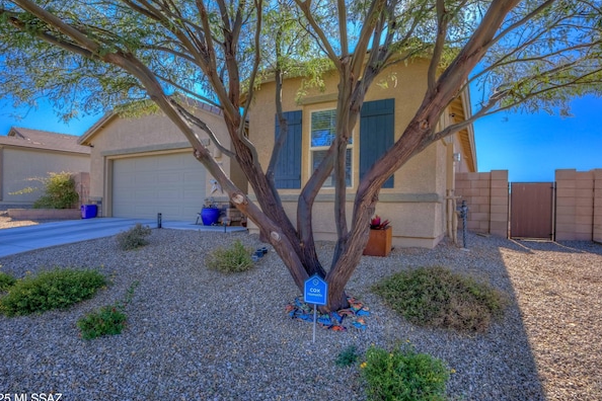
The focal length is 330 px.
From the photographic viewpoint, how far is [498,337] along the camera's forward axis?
3.28m

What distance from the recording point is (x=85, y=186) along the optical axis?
13.8 m

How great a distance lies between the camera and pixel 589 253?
7089 mm

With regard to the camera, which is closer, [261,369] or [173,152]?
[261,369]

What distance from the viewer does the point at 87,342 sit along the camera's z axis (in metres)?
3.22

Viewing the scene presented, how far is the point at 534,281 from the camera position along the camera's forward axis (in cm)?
489

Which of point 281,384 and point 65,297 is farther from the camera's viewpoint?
point 65,297

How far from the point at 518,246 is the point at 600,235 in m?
2.58

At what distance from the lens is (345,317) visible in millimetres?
3536

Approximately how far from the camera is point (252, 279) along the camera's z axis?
4.63 meters

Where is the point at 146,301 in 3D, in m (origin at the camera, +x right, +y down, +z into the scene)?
(-1.95, 1.28, 4.10)

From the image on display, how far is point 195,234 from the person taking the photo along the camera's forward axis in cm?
742

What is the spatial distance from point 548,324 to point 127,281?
17.5 ft

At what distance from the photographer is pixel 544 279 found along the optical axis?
499 centimetres

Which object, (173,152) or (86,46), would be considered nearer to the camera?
(86,46)

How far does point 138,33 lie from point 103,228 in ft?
22.8

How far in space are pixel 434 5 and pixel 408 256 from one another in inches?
150

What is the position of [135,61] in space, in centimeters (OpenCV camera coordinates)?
(-178, -149, 349)

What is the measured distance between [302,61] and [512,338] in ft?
15.1

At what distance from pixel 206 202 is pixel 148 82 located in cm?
661

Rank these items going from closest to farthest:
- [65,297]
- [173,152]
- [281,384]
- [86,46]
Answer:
[281,384]
[86,46]
[65,297]
[173,152]

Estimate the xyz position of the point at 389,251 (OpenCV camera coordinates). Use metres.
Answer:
(1.63, 0.94, 6.00)

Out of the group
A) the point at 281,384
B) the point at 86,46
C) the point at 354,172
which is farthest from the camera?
the point at 354,172
